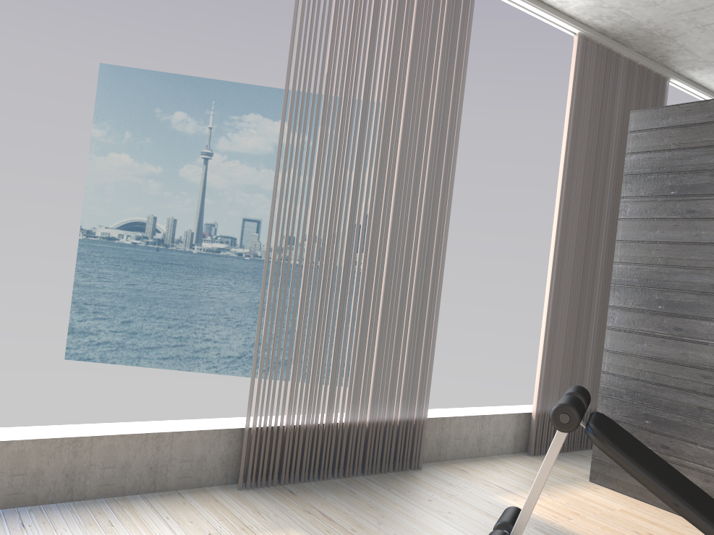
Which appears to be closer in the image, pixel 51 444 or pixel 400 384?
pixel 51 444

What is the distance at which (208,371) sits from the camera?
1268 inches

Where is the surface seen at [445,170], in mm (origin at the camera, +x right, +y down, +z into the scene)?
(484, -530, 3514)

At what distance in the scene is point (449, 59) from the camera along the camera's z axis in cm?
349

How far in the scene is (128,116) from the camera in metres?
31.8

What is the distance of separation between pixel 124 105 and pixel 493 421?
3171cm

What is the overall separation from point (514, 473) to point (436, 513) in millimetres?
936

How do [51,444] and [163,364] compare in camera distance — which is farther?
[163,364]

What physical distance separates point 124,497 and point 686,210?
306 centimetres

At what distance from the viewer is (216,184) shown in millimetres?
32197

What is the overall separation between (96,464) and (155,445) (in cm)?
24

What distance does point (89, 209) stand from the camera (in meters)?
31.6

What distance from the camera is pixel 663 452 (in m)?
3.34

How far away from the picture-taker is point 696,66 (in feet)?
14.9

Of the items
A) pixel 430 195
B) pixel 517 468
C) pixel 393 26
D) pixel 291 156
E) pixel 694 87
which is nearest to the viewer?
pixel 291 156

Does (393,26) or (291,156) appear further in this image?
(393,26)

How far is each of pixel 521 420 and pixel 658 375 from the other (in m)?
0.99

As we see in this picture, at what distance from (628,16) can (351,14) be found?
73.3 inches

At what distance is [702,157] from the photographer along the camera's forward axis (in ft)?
10.9

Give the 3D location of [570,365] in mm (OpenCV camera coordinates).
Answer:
(1418, 651, 4258)

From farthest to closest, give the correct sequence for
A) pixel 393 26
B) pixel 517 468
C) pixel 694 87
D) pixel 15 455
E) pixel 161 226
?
pixel 161 226, pixel 694 87, pixel 517 468, pixel 393 26, pixel 15 455

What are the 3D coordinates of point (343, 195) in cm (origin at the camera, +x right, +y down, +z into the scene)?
(-7, -35, 313)

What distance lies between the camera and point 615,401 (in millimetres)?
3590
